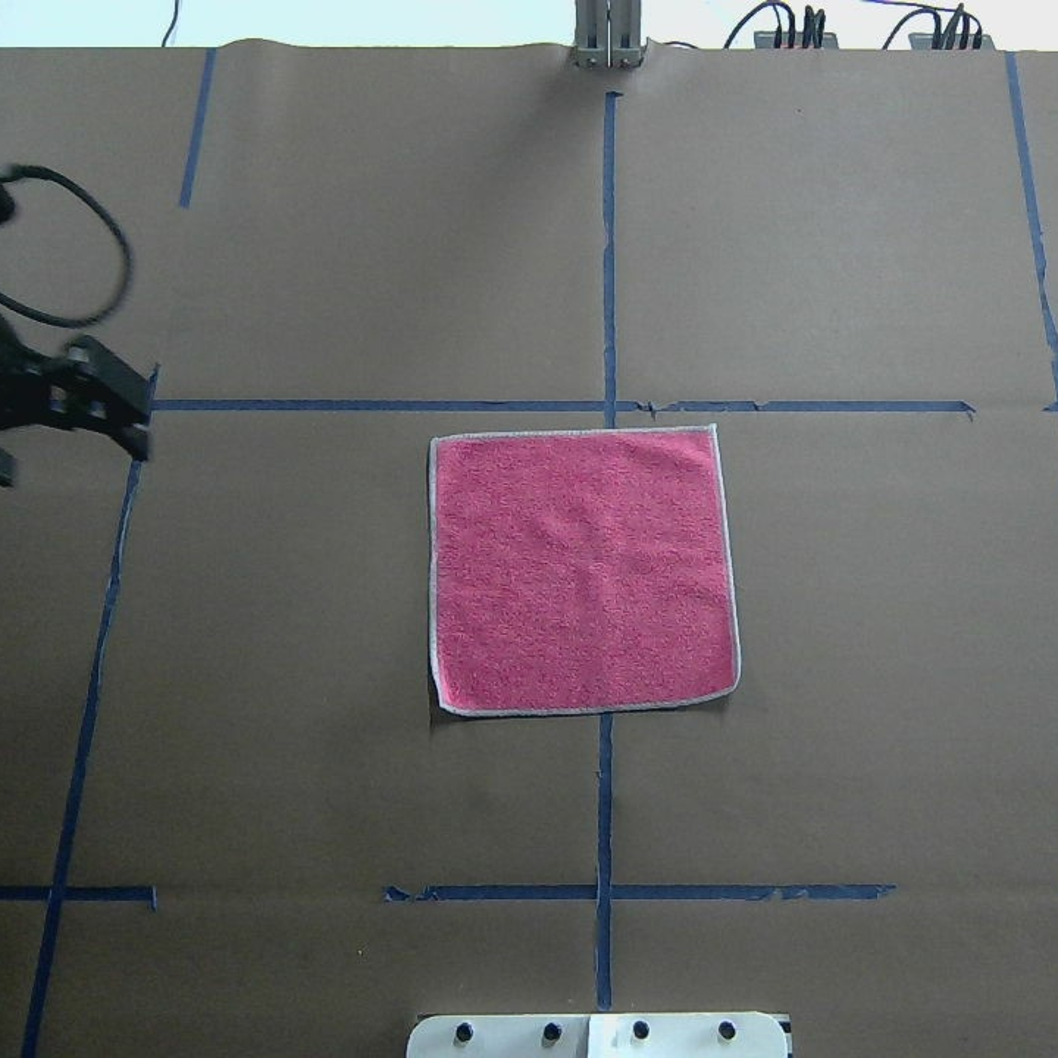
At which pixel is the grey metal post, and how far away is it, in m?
(609, 34), 0.991 m
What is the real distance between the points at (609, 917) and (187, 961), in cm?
30.3
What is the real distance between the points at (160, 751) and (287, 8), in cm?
87.9
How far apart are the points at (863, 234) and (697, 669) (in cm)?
45.0
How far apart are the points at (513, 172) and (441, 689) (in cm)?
50.4
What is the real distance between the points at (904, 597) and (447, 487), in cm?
38.9
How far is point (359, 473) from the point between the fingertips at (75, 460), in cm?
23.8
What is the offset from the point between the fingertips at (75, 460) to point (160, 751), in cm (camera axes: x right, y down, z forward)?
0.4, 21.6, 11.4
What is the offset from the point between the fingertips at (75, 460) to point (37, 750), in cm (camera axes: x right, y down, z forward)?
-9.1, 21.5, 11.4
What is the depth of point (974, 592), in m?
0.84
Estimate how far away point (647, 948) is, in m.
0.74
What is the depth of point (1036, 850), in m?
0.77
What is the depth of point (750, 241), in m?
0.96
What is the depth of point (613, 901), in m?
0.76
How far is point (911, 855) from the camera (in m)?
0.77
